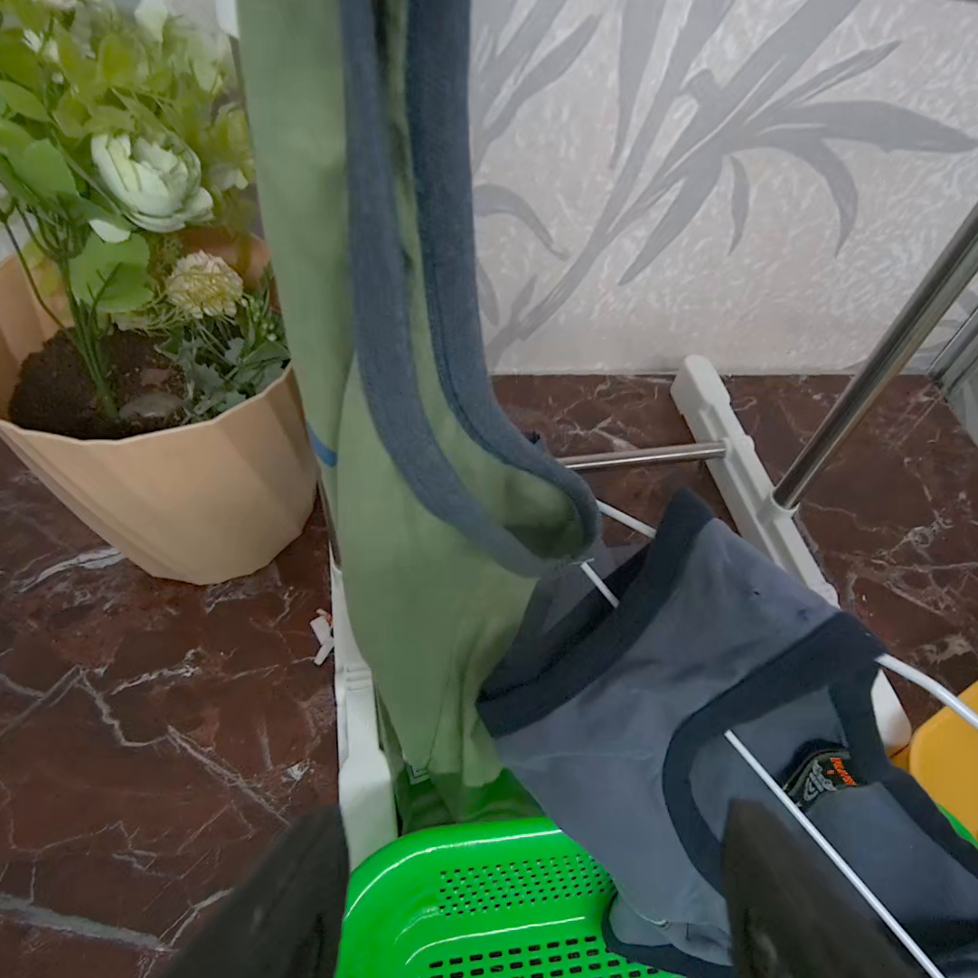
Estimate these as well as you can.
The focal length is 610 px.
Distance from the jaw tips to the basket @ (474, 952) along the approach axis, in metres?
0.143

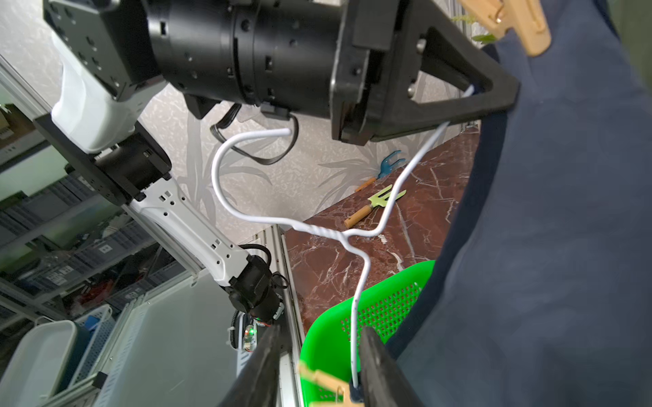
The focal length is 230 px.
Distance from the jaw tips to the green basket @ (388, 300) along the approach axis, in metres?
0.186

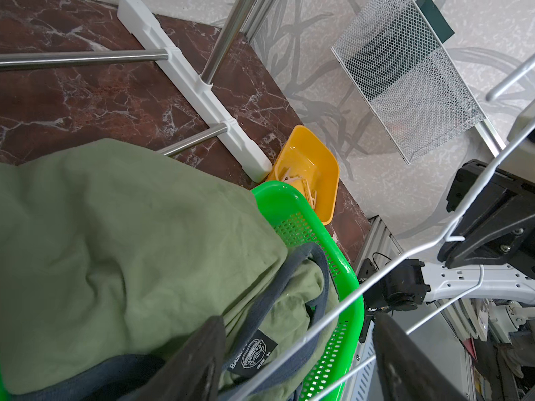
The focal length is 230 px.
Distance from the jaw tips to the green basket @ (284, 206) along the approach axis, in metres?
0.287

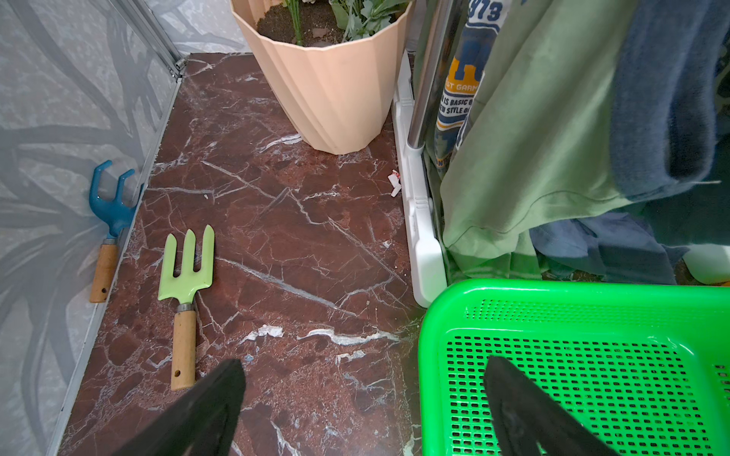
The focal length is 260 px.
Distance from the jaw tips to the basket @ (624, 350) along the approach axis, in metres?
0.150

